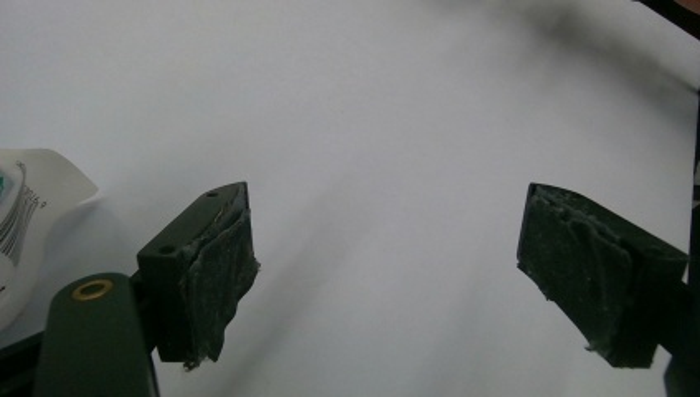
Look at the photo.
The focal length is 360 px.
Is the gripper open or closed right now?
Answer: Open, nothing between the fingers
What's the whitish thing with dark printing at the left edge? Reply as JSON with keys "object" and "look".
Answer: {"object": "unclear, possibly a package or label", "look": "whitish, with dark printed text and a flap sticking out, partly cut off by the frame"}
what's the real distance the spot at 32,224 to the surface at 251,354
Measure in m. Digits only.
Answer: 0.09
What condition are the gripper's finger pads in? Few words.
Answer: Worn, with ragged edges
